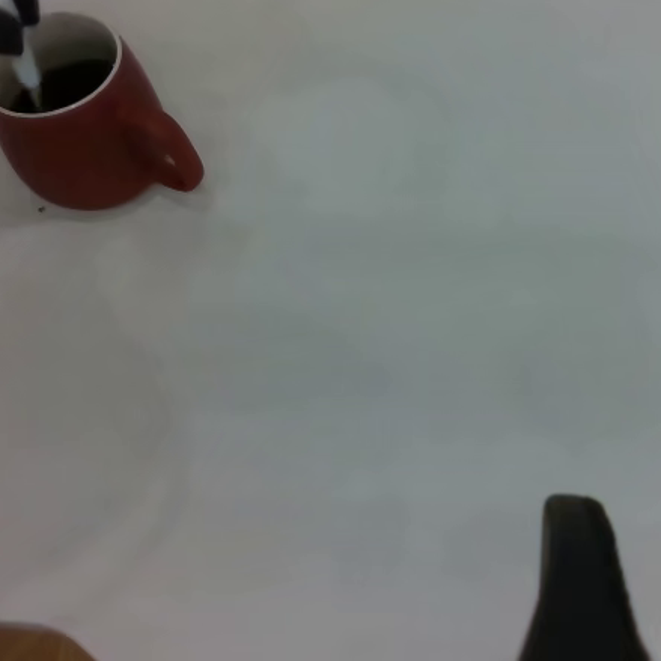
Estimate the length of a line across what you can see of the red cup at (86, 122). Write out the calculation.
True size ≈ 9.5 cm
Edge pixels: (15, 169), (150, 81)
Apparent size = √((150 − 15)² + (169 − 81)²) = 161 px
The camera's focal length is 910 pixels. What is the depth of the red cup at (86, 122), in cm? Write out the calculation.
Distance from the camera = focal length × true size ÷ apparent size = 910 × 9.5 ÷ 161 = 53.7 cm
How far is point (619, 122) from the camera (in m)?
0.610
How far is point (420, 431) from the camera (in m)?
0.505
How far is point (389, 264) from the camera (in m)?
0.557
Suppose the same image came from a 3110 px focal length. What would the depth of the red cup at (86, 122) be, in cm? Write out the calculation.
Distance from the camera = focal length × true size ÷ apparent size = 3110 × 9.5 ÷ 161 = 183.5 cm
